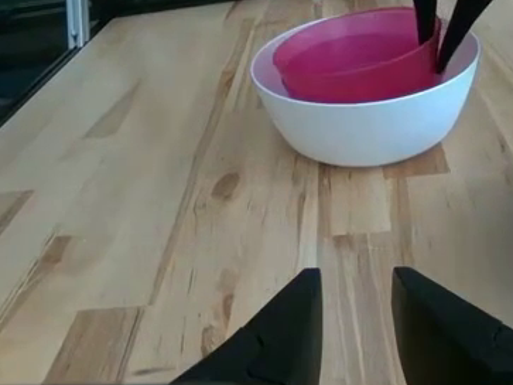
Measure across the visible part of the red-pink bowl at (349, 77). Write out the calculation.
True size ~ 12.2 cm
Edges: (276, 67), (436, 48)
Apparent size = sqrt((436 - 276)**2 + (67 - 48)**2) = 161 px
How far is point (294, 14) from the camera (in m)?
0.603
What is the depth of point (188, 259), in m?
0.279
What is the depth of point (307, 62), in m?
0.381
